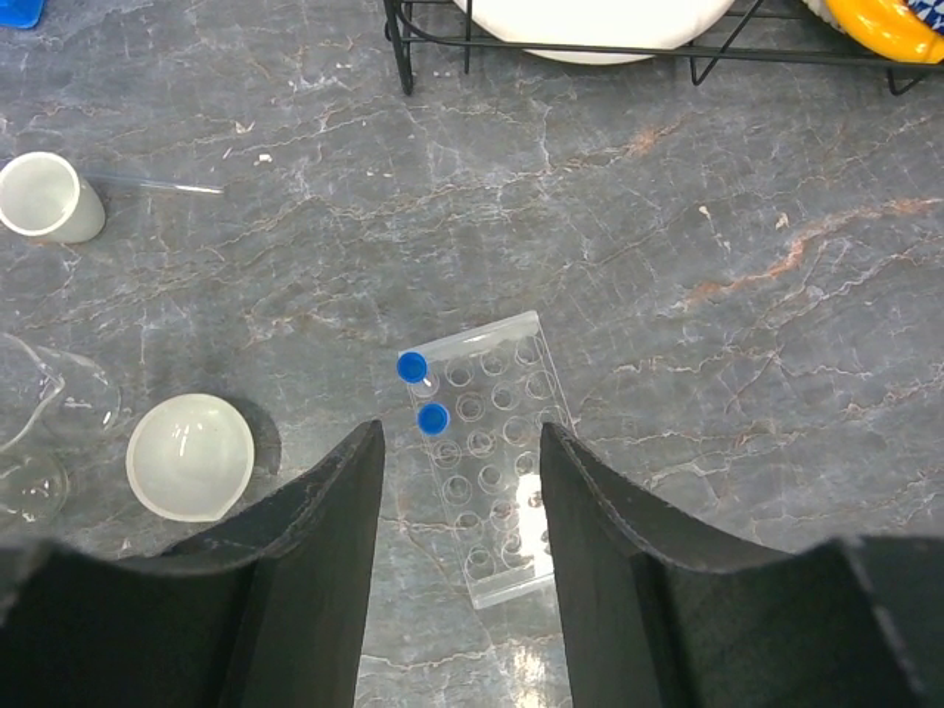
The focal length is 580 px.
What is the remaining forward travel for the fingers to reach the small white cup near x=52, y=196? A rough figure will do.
19 centimeters
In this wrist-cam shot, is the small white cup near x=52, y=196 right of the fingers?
no
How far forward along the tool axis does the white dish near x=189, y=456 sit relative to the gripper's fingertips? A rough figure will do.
8 centimeters
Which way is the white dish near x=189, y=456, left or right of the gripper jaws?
left
